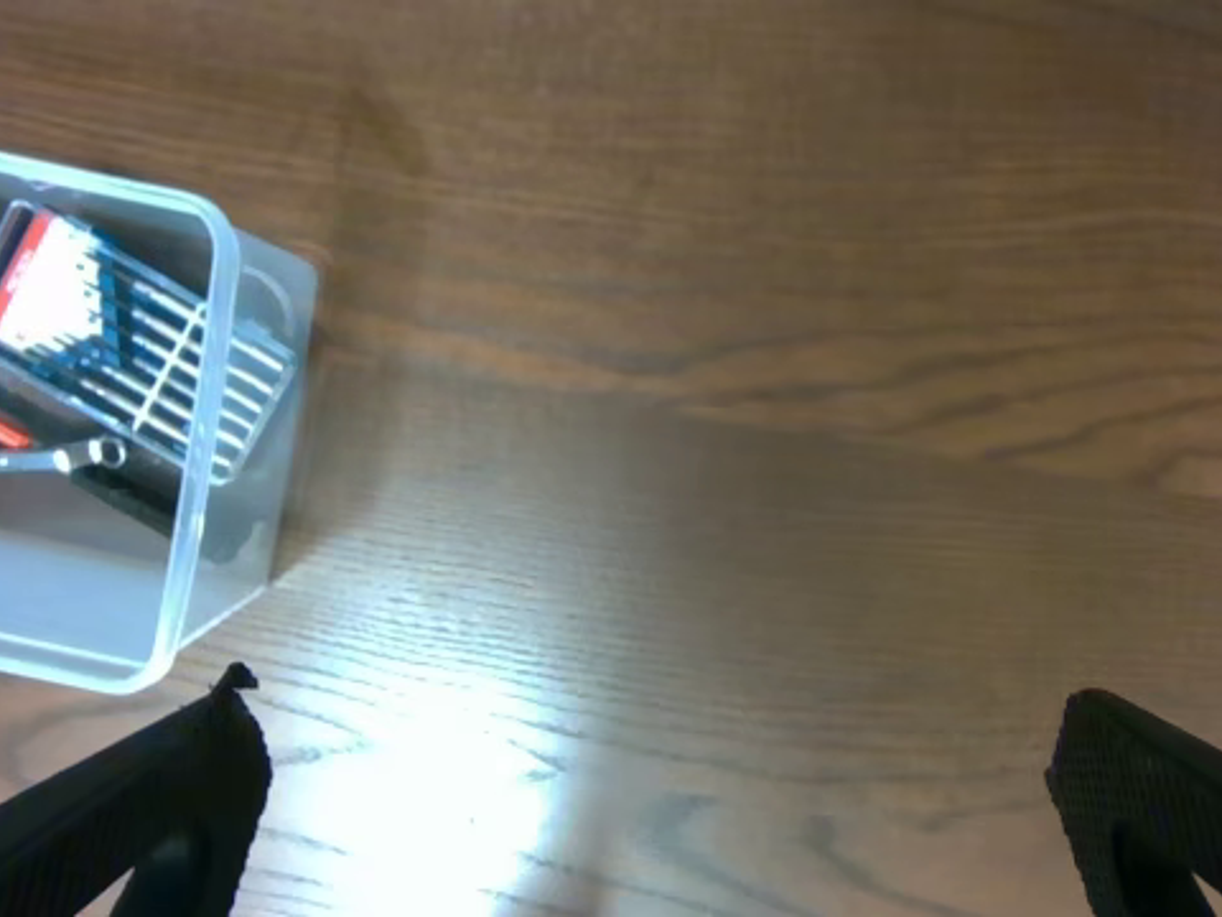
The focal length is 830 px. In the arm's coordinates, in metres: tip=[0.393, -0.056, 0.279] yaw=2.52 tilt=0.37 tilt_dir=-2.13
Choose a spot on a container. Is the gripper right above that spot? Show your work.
Container: pixel (11, 576)
Where the gripper would land: (672, 495)
Gap right in the image ~ -0.325 m
Gap up in the image ~ -0.043 m
Image right, in the arm's axes = (cos(yaw), sin(yaw)) = (cos(2.52), sin(2.52)) = (-0.813, 0.582)
Image up, in the arm's axes = (-sin(yaw), cos(yaw)) = (-0.582, -0.813)
Move = gap right * image right + gap up * image up = -0.325 * (-0.813, 0.582) + (-0.043) * (-0.582, -0.813) = (0.289, -0.154) m
Goal = tip + move = (0.393, -0.056) + (0.289, -0.154) = (0.682, -0.210) m
Distance to move = sqrt(0.289**2 + (-0.154)**2) = 0.327 m
Lined up (within 0.02 m)? 0.327 >= 0.02, so no
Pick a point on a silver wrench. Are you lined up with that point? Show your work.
Silver wrench: pixel (95, 454)
Where the gripper would land: (672, 495)
Gap right in the image ~ -0.266 m
Gap up in the image ~ 0.018 m
Image right, in the arm's axes = (cos(yaw), sin(yaw)) = (cos(2.52), sin(2.52)) = (-0.813, 0.582)
Image up, in the arm's axes = (-sin(yaw), cos(yaw)) = (-0.582, -0.813)
Move = gap right * image right + gap up * image up = -0.266 * (-0.813, 0.582) + 0.018 * (-0.582, -0.813) = (0.206, -0.169) m
Goal = tip + move = (0.393, -0.056) + (0.206, -0.169) = (0.599, -0.225) m
Distance to move = sqrt(0.206**2 + (-0.169)**2) = 0.266 m
Lined up (within 0.02 m)? 0.266 >= 0.02, so no
